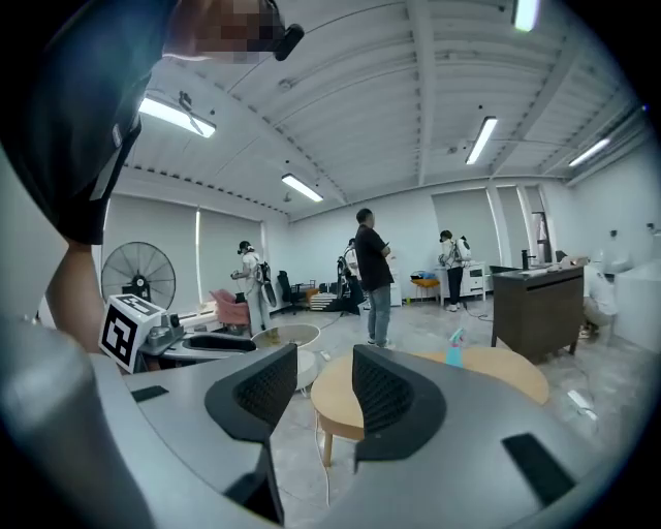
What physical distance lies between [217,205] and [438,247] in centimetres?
493.5

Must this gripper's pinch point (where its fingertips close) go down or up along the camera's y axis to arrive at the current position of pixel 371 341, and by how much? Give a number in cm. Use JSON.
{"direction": "down", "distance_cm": 83.9}

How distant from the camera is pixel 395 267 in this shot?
10.907 feet

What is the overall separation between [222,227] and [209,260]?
0.80 meters

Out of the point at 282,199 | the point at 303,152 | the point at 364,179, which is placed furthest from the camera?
the point at 282,199

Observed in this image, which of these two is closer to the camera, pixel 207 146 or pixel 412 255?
pixel 207 146

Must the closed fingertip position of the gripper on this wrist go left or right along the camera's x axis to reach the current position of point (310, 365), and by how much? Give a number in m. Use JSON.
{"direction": "left", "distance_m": 0.131}

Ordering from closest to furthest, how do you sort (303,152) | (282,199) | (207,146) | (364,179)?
(207,146) → (303,152) → (364,179) → (282,199)

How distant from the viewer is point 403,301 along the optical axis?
3.44 meters

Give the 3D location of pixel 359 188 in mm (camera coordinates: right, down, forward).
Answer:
(800, -1954, 3476)

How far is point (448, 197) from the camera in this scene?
2.99 meters

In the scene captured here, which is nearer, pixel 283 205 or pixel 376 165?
pixel 376 165

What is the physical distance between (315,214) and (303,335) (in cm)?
368.1

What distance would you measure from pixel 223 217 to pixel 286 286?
7.516 ft

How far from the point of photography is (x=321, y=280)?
4.36m

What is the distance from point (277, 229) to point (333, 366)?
412.6 cm

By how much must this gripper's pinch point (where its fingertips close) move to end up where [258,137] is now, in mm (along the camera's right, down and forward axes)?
(-922, -1843, 1540)

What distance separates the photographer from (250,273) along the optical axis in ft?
7.59

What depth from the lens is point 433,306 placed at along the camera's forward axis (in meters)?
2.77

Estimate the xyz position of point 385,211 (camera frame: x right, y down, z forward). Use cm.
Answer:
(145.4, -142.9, 357.2)

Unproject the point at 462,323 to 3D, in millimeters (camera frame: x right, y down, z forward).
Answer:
(1918, 778, 1725)

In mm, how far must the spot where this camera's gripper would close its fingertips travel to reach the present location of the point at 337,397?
604

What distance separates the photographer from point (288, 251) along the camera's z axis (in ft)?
14.99

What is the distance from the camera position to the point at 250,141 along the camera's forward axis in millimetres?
1668

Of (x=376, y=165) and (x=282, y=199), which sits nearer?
(x=376, y=165)

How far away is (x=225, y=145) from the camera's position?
1.61 m

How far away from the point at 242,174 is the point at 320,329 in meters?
3.11
